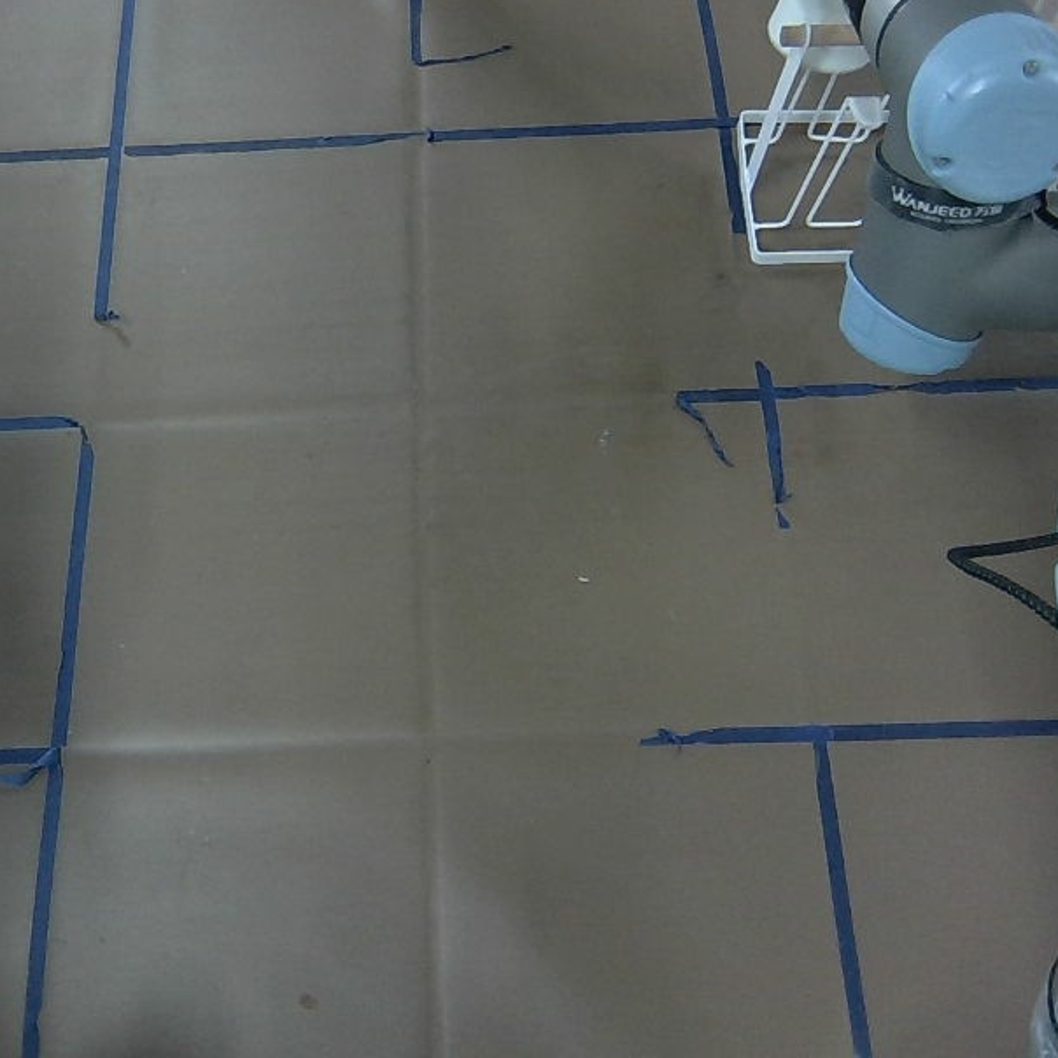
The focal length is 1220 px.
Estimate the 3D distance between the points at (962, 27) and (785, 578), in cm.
38.2
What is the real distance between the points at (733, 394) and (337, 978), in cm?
47.0
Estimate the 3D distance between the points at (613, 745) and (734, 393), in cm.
26.7
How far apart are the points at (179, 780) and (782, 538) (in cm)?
43.1
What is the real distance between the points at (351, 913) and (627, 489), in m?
0.33
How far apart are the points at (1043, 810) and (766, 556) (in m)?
0.22
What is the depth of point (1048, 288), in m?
0.63
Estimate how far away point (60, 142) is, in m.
1.00
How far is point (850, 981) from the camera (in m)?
0.72
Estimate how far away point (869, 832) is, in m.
0.75
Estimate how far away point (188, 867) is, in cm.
76.4
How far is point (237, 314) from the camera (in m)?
0.93
